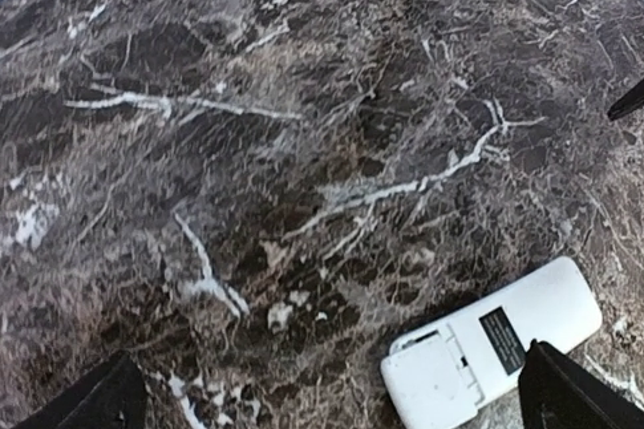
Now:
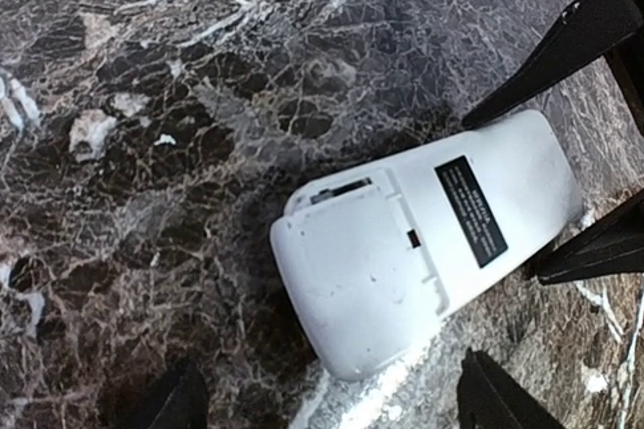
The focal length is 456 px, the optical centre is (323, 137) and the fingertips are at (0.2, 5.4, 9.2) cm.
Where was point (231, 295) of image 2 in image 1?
[360, 397]
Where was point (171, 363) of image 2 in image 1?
out of view
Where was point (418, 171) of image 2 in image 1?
[468, 322]
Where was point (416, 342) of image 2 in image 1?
[462, 420]
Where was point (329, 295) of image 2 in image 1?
[411, 397]
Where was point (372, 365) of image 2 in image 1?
out of view
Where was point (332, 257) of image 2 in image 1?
[413, 376]
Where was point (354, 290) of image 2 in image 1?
[425, 394]
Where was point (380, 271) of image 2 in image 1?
[441, 382]
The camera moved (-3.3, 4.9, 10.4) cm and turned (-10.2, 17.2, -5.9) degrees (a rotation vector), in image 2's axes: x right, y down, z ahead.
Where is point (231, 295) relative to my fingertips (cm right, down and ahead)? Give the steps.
Match in image 1: (360, 397)
Lens distortion: too large to triangulate
Depth ≈ 12.0 cm
Right of the camera ≈ -2.6 cm
Down from the camera ≈ 4.4 cm
From the fingertips = (right, down, depth) − fingertips = (-2.6, 4.4, 12.0) − (0.2, 5.4, 9.2) = (-2.8, -1.0, 2.8) cm
Between the fingers? no
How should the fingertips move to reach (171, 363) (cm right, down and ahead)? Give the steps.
Match in image 1: out of view, so can't triangulate
Depth ≈ 10.5 cm
Right of the camera ≈ -4.0 cm
Down from the camera ≈ 5.9 cm
From the fingertips = (right, down, depth) − fingertips = (-4.0, 5.9, 10.5) − (0.2, 5.4, 9.2) = (-4.2, 0.5, 1.3) cm
Between the fingers? maybe
